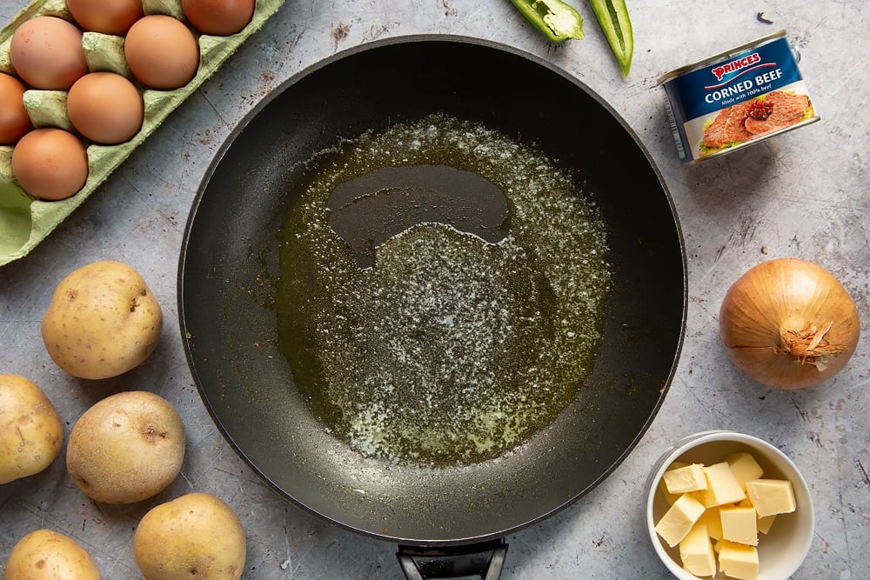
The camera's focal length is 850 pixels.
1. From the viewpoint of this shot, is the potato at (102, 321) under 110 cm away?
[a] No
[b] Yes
b
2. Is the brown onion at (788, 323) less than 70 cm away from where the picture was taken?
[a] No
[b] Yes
b
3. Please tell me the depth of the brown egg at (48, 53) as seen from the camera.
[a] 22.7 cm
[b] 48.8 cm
b
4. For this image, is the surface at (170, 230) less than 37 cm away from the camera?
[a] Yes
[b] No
b
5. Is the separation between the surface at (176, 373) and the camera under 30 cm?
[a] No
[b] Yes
a
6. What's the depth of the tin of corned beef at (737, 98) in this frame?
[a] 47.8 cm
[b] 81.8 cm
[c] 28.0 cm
a
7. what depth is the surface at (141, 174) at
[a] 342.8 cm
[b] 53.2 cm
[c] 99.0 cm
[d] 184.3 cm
b
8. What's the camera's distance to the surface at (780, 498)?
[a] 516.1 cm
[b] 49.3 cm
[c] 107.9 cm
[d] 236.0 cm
b
